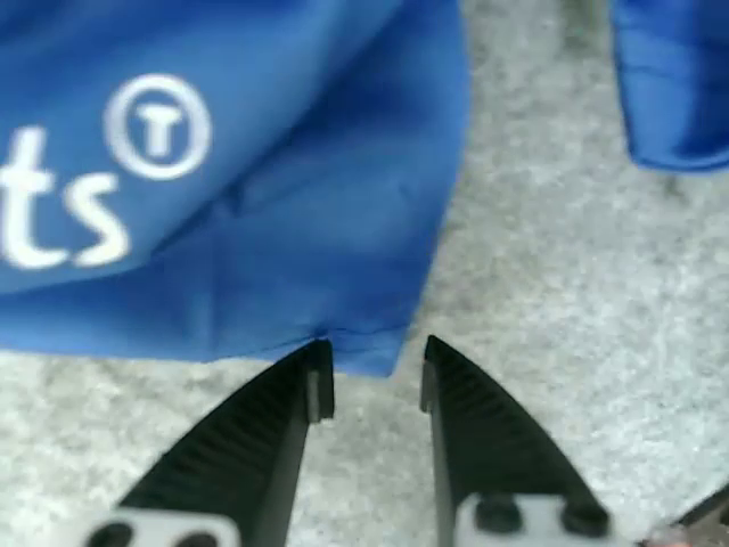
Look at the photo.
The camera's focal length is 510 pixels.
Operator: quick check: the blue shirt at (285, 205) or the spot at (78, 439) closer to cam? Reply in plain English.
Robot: Of the blue shirt at (285, 205) and the spot at (78, 439), the shallower in depth is the blue shirt at (285, 205).
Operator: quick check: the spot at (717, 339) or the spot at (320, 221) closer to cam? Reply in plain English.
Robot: Of the spot at (717, 339) and the spot at (320, 221), the shallower in depth is the spot at (320, 221).
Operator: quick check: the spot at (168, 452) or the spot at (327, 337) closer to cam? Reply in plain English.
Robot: Of the spot at (168, 452) and the spot at (327, 337), the shallower in depth is the spot at (168, 452).
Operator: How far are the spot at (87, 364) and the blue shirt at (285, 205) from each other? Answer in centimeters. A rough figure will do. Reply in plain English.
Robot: From the spot at (87, 364) to the blue shirt at (285, 205) it is 7 cm.
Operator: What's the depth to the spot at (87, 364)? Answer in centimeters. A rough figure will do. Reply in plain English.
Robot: In camera coordinates, the spot at (87, 364) has a depth of 14 cm.
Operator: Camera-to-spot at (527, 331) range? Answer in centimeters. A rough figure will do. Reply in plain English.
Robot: The spot at (527, 331) has a depth from the camera of 14 cm.
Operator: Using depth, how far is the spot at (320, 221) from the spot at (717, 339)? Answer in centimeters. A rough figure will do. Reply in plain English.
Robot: The distance from the spot at (320, 221) to the spot at (717, 339) is 11 cm.
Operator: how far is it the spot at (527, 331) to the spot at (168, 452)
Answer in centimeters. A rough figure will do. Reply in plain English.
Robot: A string stretched from the spot at (527, 331) to the spot at (168, 452) would measure 9 cm.
